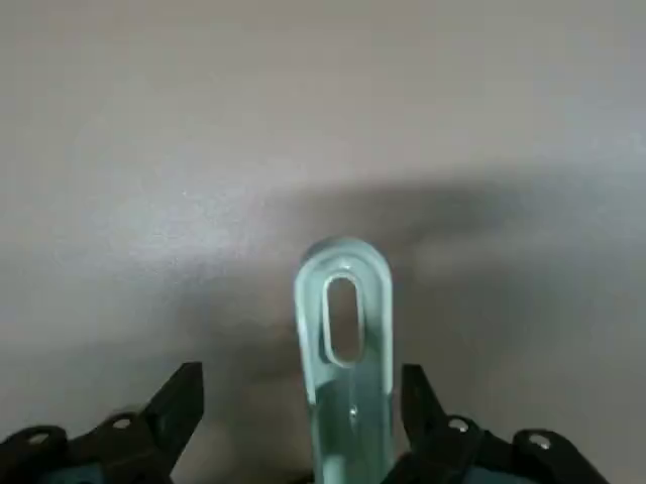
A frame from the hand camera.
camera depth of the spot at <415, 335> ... 21.4 cm
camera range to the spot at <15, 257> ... 21.6 cm
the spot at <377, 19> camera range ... 20.6 cm
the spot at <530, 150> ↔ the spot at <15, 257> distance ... 28.8 cm
